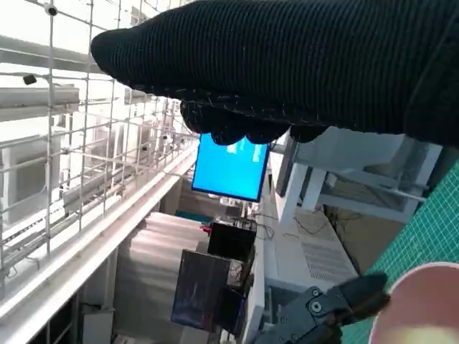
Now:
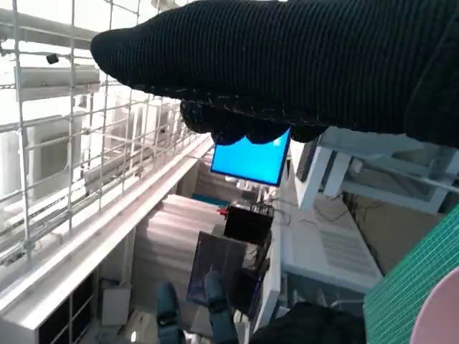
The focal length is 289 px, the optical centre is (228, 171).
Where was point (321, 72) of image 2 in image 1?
on the gripper
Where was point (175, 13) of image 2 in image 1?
on the gripper
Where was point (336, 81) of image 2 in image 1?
on the gripper
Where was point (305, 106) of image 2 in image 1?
on the gripper
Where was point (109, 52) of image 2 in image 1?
on the gripper
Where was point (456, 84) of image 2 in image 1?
on the gripper
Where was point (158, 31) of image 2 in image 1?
on the gripper
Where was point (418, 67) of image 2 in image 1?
on the gripper
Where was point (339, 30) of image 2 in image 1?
on the gripper
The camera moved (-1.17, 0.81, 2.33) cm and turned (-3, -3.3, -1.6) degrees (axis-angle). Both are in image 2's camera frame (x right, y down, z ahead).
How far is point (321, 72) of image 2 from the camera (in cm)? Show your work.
Match in image 1: it moves with the camera, so can't triangulate
Estimated depth ≈ 5.8 cm
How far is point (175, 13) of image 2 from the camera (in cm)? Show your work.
Match in image 1: it moves with the camera, so can't triangulate
Estimated depth ≈ 6.8 cm
